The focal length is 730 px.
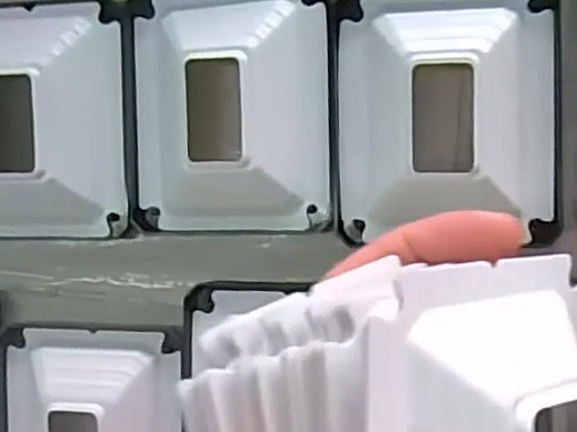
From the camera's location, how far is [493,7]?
216 millimetres

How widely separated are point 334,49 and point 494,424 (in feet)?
0.462

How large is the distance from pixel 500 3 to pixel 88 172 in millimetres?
141

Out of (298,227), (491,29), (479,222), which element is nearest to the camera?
(479,222)

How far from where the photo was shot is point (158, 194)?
24.7 cm

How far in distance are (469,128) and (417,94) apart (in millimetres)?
18

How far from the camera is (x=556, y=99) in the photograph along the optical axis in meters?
0.212

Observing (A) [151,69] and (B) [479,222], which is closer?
(B) [479,222]

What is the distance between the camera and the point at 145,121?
0.247 metres

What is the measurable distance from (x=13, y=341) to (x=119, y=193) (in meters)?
0.065

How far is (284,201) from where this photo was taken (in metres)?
0.229

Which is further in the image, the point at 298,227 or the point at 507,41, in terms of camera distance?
the point at 298,227

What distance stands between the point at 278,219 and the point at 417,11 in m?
0.078

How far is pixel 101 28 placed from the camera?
0.246 m

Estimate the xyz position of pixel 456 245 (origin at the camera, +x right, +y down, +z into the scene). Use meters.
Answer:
(0.037, 0.007, 0.158)

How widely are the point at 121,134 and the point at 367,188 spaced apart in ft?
0.273

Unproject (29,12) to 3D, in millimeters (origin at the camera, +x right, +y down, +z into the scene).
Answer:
(-86, -68, 252)

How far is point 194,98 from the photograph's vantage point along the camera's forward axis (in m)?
0.227

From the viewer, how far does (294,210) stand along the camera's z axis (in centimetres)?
23.0

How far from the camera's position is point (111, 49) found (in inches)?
9.59

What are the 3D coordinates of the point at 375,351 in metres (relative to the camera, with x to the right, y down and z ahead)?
(0.014, 0.021, 0.114)

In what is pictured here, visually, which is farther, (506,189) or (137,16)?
(137,16)

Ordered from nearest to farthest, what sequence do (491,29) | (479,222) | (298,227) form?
(479,222) → (491,29) → (298,227)
